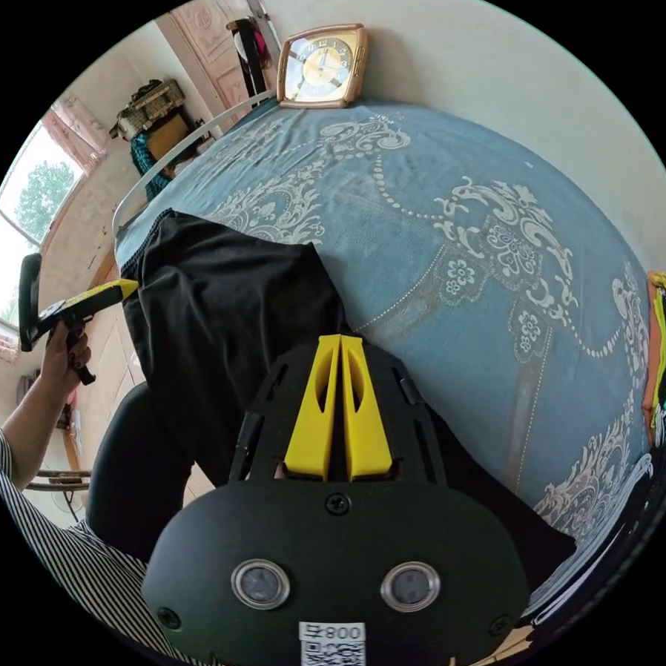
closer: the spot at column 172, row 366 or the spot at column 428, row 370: the spot at column 428, row 370
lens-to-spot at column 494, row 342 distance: 21 centimeters
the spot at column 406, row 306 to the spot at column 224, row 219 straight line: 40 centimeters
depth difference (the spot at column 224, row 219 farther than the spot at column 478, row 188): 9 centimeters
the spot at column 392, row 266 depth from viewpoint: 26 centimeters
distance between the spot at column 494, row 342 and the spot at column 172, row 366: 44 centimeters
